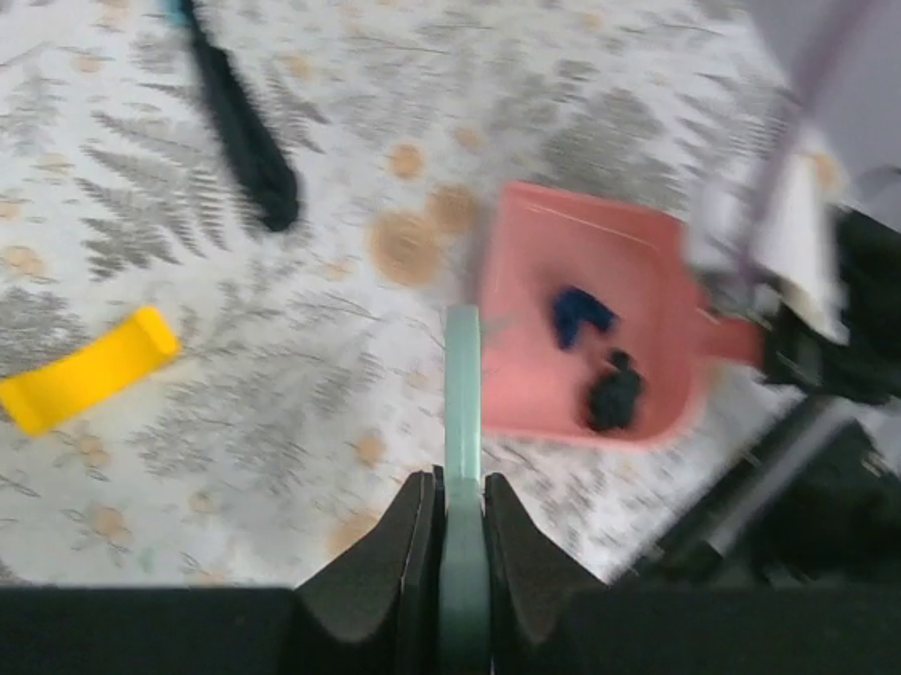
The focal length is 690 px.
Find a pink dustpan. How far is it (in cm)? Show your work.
Location: (585, 241)
Edge pixels: (606, 445), (634, 205)
Size in pixels = √((634 - 606)² + (445 - 205)²) = 242 px
Actual size ≈ 14.2 cm
Distance = focal length × actual size / size in pixels = 690 × 14.2 / 242 = 40.5 cm
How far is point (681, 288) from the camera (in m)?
0.41
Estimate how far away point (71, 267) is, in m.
0.34
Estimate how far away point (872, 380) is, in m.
0.30
